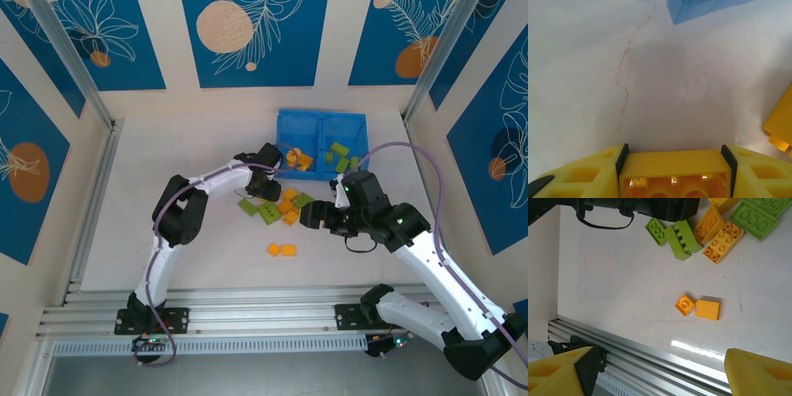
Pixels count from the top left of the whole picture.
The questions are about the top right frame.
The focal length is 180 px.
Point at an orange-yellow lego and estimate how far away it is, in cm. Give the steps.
Location: (674, 175)
Endpoints: (621, 173), (730, 173)
Apparent span = 730 - 621 = 109 px
True span ~ 4.6 cm
Depth = focal length * true span / apparent span = 180 * 4.6 / 109 = 7.6 cm
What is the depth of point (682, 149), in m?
0.096
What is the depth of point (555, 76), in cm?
8.4
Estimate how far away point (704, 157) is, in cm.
8.4
